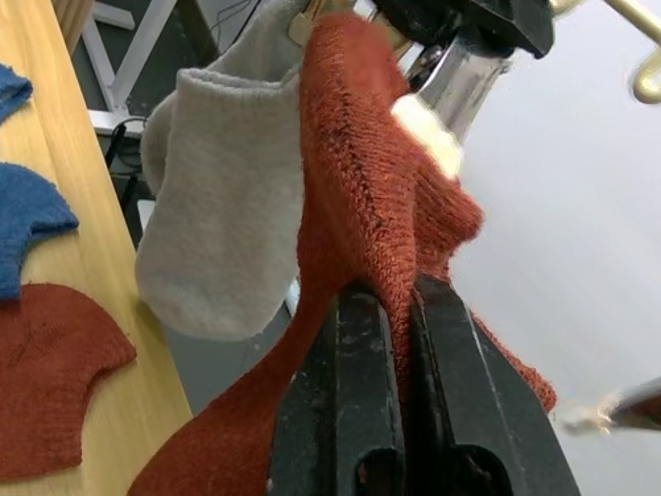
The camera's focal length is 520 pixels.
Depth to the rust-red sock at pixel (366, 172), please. 3.6 inches
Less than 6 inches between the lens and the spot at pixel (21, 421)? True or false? False
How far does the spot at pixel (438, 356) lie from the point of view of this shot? 2.7 inches
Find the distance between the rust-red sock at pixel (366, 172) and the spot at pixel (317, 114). 0.7 inches
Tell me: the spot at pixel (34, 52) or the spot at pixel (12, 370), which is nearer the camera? The spot at pixel (12, 370)
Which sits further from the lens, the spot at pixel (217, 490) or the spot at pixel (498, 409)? The spot at pixel (217, 490)
